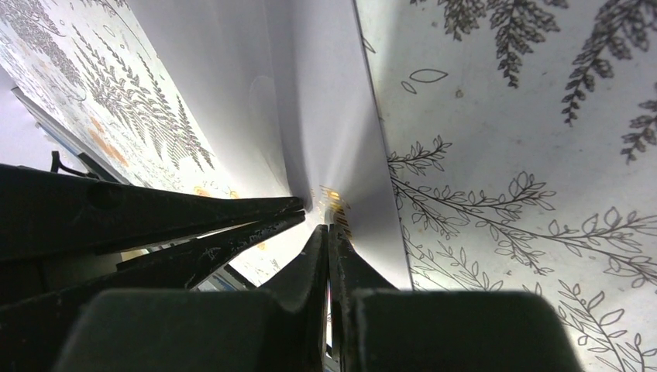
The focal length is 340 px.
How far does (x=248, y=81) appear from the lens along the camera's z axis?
123 mm

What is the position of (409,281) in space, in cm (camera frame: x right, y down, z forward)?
(3.3, 3.9, 14.1)

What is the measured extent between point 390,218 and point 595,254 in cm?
5.9

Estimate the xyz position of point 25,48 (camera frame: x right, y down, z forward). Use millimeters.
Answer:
(-287, -132, 311)

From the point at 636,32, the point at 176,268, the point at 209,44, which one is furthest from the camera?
the point at 209,44

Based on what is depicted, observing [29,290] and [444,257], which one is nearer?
[29,290]

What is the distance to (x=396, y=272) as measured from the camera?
5.60 inches

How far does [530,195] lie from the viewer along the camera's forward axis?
0.266ft

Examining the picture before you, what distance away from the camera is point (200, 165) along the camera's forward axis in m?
0.214

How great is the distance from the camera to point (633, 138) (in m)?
0.061

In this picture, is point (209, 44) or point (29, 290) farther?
point (209, 44)

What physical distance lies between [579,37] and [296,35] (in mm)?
67

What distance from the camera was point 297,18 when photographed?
9.1 centimetres

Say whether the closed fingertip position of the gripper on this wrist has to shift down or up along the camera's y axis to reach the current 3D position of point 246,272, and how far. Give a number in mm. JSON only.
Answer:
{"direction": "down", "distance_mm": 61}

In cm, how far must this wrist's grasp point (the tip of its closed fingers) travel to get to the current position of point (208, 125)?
8.2

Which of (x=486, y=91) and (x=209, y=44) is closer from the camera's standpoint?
(x=486, y=91)

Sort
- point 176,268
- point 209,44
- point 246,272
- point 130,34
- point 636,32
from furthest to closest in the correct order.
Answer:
point 246,272 > point 130,34 > point 209,44 > point 176,268 > point 636,32

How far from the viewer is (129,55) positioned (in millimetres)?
175

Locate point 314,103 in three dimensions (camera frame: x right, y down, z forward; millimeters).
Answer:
(-5, -28, 107)

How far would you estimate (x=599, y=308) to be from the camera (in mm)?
90

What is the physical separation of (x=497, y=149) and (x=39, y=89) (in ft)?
1.722

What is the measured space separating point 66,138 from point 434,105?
24.51 inches

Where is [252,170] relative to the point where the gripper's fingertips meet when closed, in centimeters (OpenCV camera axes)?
(-3.9, -2.8, 2.0)

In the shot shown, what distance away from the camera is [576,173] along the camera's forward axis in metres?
0.071

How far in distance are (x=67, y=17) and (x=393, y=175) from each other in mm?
221

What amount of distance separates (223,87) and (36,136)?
723 millimetres

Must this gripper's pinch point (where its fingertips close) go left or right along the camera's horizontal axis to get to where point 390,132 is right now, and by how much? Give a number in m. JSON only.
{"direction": "right", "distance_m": 0.018}
